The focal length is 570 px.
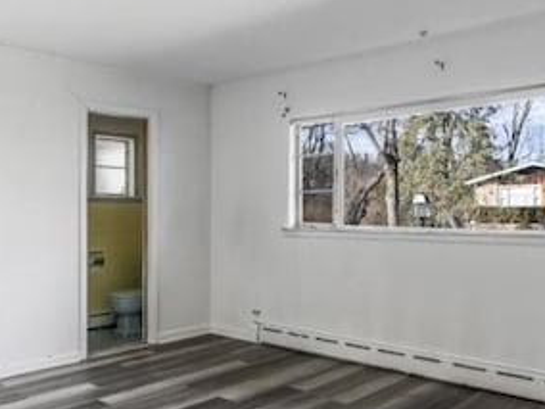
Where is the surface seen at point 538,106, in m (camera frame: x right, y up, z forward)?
(1.76, 0.64, 3.73)

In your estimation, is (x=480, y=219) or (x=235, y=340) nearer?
(x=480, y=219)

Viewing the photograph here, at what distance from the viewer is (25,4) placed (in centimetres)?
359

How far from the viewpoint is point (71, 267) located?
4.80m

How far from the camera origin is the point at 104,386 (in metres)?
4.05

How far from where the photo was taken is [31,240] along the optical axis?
457cm

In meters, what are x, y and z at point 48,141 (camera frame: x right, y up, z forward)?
(-1.76, 0.49, 4.66)

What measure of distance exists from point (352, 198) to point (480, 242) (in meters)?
1.25

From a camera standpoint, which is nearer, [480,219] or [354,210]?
[480,219]

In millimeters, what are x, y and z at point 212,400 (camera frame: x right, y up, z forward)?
(-387, -1277, 3720)

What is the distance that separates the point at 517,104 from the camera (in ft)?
12.6

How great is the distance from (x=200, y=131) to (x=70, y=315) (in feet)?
7.05

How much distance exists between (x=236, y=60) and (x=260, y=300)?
7.13 ft

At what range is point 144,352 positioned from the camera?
16.4 feet

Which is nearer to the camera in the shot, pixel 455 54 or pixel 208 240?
pixel 455 54

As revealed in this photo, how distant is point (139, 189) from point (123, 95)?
4.80 feet

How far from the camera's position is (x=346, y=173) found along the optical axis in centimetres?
487

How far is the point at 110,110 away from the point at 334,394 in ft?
9.98

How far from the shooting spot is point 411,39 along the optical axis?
13.8 feet

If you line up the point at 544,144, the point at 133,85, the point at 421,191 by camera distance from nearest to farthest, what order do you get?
the point at 544,144
the point at 421,191
the point at 133,85

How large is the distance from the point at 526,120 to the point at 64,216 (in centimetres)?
359

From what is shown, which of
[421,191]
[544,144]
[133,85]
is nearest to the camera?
[544,144]

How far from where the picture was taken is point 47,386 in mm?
4074
